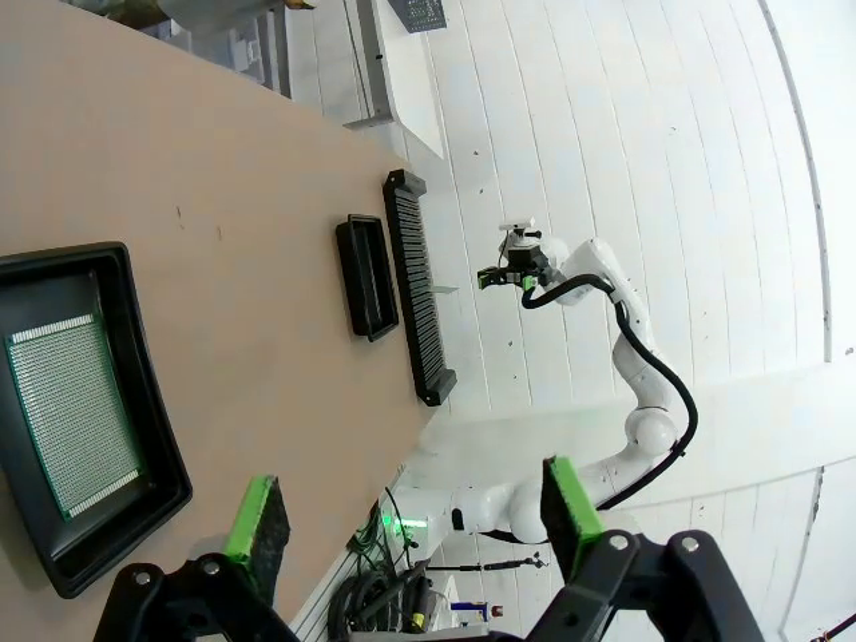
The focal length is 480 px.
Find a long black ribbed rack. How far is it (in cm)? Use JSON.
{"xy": [435, 380], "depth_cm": 103.4}
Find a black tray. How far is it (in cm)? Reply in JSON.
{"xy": [51, 286], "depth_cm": 24.0}
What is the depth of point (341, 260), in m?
0.688
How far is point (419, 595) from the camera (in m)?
1.147
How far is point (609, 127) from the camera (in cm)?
183.3
